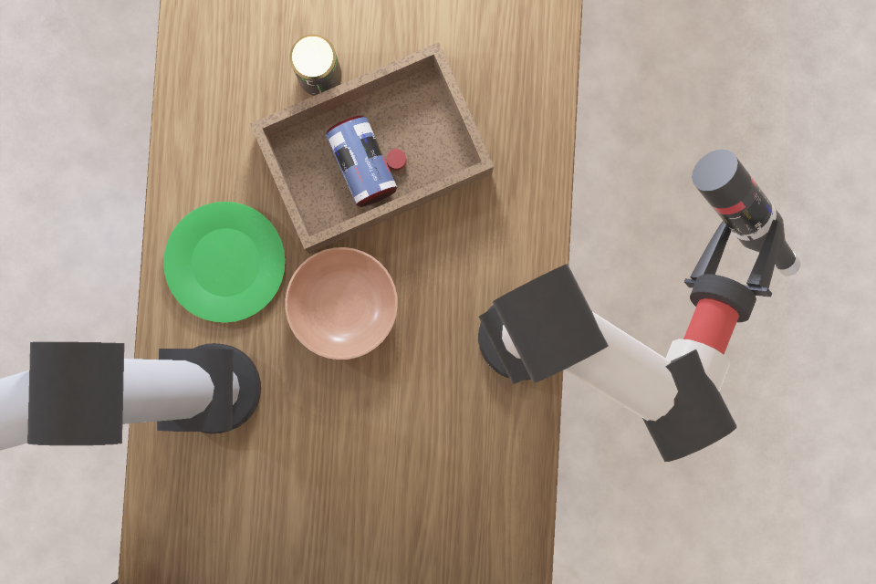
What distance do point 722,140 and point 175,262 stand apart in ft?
4.598

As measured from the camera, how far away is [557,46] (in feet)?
6.586

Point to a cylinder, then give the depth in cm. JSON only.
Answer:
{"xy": [396, 159], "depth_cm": 197.3}

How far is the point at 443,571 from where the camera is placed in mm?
1959

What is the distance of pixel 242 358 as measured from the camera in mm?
1945

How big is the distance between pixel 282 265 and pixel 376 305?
5.97 inches

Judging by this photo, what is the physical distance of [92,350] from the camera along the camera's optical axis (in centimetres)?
141.0

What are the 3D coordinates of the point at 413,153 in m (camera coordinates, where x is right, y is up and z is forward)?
(-0.036, 0.208, 1.995)

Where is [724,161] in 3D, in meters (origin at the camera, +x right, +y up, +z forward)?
(0.347, 0.158, 1.598)

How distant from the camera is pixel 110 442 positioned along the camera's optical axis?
142.3 centimetres

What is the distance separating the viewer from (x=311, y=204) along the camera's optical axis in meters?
1.990

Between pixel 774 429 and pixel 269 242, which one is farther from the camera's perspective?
pixel 774 429

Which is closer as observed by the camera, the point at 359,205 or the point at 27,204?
the point at 359,205

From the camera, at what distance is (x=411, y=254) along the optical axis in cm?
198.9

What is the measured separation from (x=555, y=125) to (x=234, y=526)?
30.26 inches

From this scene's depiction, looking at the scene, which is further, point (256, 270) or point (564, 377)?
point (564, 377)

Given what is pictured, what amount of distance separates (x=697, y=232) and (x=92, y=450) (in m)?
1.396

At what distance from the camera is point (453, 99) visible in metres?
1.946

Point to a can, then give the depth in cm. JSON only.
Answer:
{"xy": [360, 161], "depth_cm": 192.8}
